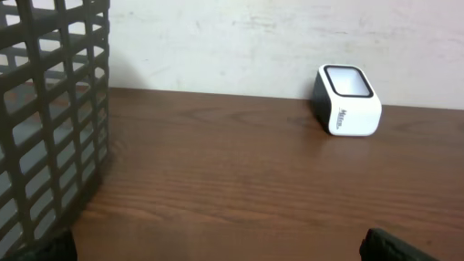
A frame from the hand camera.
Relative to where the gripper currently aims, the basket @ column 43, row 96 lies 0.115 meters to the left and 0.012 meters up.
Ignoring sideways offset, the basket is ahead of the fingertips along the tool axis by 0.119 meters.
